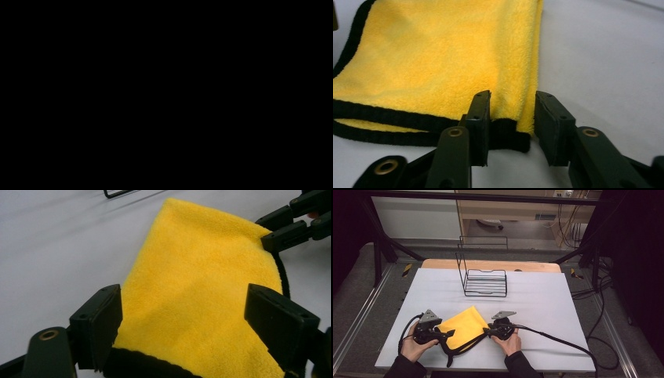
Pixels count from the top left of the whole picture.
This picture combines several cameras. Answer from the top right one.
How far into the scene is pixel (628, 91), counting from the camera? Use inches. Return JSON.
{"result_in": 4.4}
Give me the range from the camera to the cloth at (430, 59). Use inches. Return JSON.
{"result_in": 5.4}
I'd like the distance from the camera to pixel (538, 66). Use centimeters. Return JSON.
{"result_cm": 13.7}
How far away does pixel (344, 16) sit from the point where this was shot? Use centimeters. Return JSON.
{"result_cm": 25.7}
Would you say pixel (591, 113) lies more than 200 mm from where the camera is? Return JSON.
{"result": false}
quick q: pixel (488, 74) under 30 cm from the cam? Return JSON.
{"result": true}
